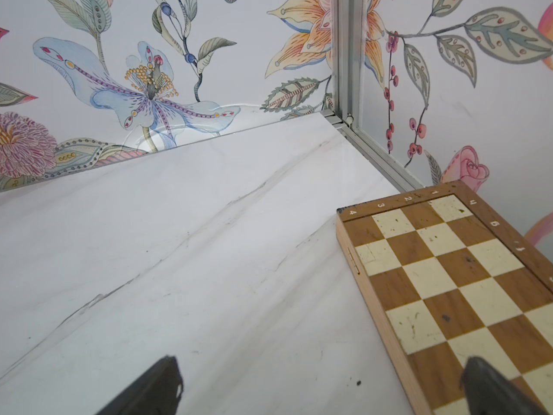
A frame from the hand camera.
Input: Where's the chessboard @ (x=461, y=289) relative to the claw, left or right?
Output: right
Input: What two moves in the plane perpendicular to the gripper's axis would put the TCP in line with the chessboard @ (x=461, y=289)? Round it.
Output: right 9 cm and down 4 cm
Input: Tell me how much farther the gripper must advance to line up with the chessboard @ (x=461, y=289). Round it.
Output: 8 cm
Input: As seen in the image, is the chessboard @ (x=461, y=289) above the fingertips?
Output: yes
